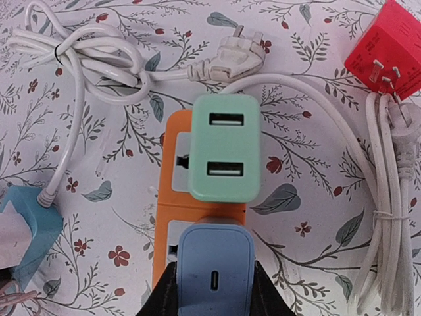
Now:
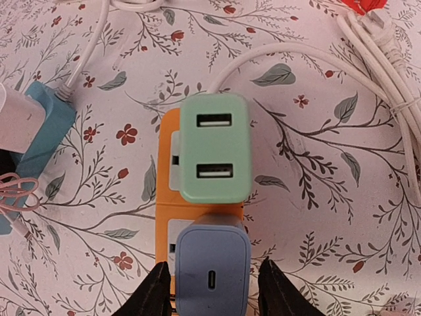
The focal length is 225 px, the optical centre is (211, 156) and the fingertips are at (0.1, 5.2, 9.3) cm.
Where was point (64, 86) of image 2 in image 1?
[46, 194]
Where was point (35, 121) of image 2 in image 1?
[23, 244]
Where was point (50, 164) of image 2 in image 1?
[44, 265]
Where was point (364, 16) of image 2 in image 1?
[395, 106]
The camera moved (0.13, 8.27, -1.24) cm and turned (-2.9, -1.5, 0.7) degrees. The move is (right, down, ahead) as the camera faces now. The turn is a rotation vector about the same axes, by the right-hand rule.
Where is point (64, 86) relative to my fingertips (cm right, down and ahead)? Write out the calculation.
In image 1: (46, 194)
Lens distortion: too large to triangulate
Depth ~ 15.7 cm
Right of the camera ~ -12.5 cm
Down from the camera ~ -6.0 cm
Offset = (right, down, depth) - fingertips = (-12.5, -6.0, 15.7) - (0.1, 5.2, 9.3) = (-12.6, -11.2, 6.4) cm
Is that point where the fingertips would close? no
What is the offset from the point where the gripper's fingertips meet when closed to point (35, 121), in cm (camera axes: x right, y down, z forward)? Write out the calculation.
In image 1: (23, 244)
Lens distortion: too large to triangulate
Depth ~ 12.9 cm
Right of the camera ~ -12.9 cm
Down from the camera ~ -2.6 cm
Offset = (right, down, depth) - fingertips = (-12.9, -2.6, 12.9) - (0.1, 5.2, 9.3) = (-13.0, -7.8, 3.6) cm
Is that point where the fingertips would close? no
